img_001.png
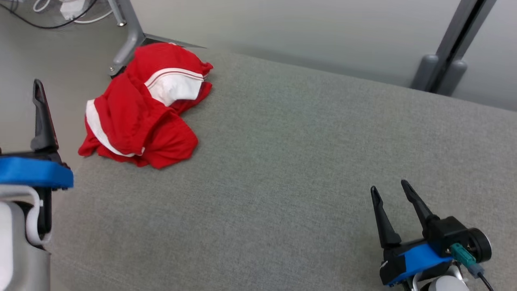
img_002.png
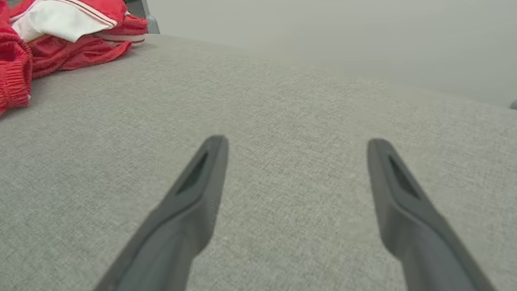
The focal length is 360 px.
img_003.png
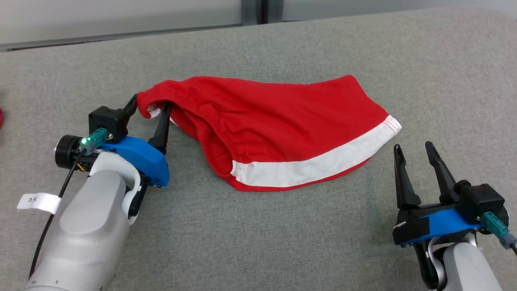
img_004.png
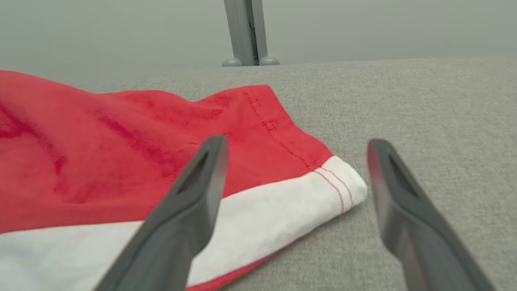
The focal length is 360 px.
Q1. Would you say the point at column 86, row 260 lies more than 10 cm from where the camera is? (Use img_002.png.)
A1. Yes.

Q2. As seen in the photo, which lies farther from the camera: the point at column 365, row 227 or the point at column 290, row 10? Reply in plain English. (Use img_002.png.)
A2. Of the point at column 365, row 227 and the point at column 290, row 10, the more remote from the camera is the point at column 290, row 10.

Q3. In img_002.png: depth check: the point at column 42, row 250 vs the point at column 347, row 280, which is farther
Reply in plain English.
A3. Measured from the camera, the farther of the point at column 42, row 250 and the point at column 347, row 280 is the point at column 42, row 250.

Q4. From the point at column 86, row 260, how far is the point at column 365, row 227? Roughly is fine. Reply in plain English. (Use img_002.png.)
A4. From the point at column 86, row 260 to the point at column 365, row 227 it is 15 cm.

